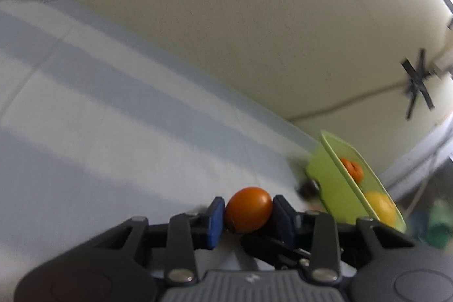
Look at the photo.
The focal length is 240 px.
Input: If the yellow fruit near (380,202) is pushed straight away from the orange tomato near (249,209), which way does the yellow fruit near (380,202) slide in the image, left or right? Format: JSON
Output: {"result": "right"}
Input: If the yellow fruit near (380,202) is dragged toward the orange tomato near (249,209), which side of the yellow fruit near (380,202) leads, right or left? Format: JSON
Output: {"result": "left"}
